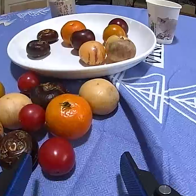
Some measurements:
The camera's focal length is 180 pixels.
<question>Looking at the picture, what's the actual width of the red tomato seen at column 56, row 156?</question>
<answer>My estimate is 30 mm.</answer>
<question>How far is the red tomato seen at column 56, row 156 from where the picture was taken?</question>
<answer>Approximately 131 mm.</answer>
